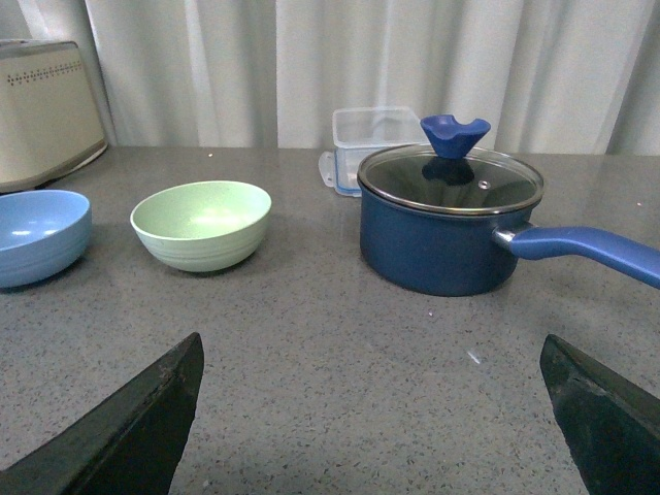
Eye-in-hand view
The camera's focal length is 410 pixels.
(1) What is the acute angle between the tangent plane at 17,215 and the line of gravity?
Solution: around 24°
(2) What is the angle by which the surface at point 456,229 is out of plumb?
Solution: around 4°
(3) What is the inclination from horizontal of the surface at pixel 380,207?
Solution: around 79°
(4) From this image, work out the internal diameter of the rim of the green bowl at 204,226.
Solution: around 0.127m
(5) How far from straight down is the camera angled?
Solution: around 59°
